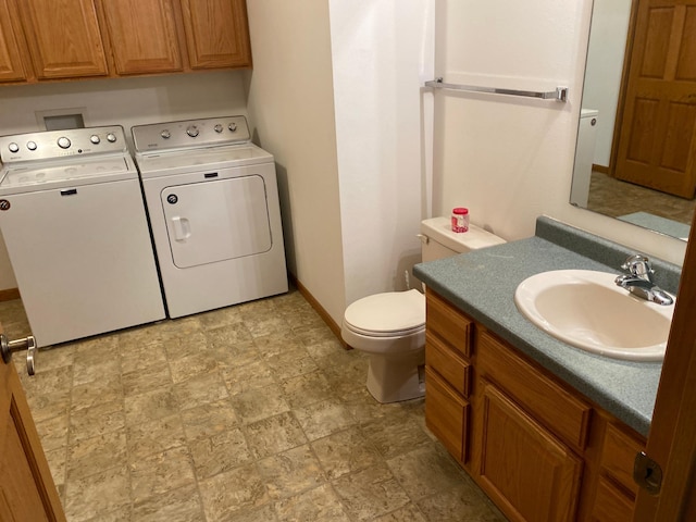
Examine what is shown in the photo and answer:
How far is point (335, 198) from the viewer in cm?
257

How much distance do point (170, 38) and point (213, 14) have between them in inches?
11.5

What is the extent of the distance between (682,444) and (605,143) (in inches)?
52.8

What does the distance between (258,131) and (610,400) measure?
300 cm

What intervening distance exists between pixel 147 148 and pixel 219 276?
3.01 ft

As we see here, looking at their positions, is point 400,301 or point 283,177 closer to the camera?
point 400,301

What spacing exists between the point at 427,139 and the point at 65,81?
2.08 meters

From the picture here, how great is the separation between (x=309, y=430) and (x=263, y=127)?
2.03 m

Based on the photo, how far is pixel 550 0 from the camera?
178 centimetres

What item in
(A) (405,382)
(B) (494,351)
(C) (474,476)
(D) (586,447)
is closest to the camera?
(D) (586,447)

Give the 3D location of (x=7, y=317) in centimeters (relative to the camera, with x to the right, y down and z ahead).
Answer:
(-213, 35, 338)

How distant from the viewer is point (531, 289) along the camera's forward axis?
157cm

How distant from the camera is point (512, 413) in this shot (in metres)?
1.50

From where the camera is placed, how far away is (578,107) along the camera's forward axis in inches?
69.9

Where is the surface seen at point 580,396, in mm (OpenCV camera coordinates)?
(536, 313, 1248)

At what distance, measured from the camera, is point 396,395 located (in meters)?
2.41

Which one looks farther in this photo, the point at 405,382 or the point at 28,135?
the point at 28,135

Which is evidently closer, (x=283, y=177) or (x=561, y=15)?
(x=561, y=15)

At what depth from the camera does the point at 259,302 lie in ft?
11.2

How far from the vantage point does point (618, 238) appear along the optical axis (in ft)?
5.70

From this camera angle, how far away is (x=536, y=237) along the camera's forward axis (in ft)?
6.53

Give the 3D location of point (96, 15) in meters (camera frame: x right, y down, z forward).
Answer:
(-1.38, -1.34, 2.96)

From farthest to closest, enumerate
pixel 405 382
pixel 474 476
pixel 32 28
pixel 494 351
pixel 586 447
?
pixel 32 28 → pixel 405 382 → pixel 474 476 → pixel 494 351 → pixel 586 447
